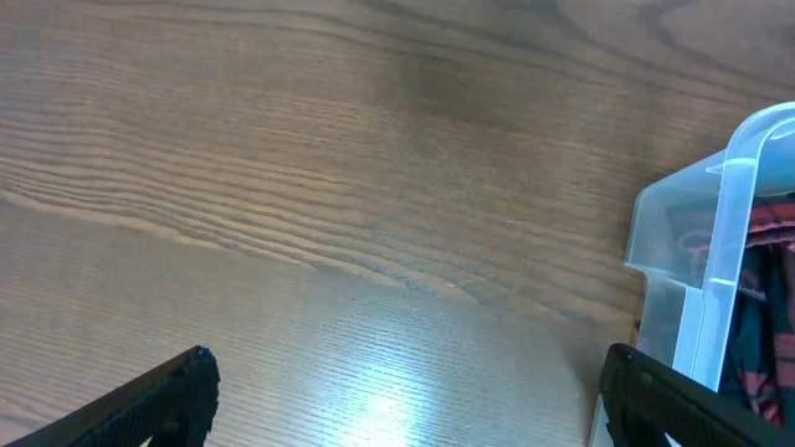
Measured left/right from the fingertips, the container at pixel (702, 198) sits 0.16 m to the right.
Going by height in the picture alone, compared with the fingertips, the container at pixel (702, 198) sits higher.
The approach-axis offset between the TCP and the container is 0.13 m.
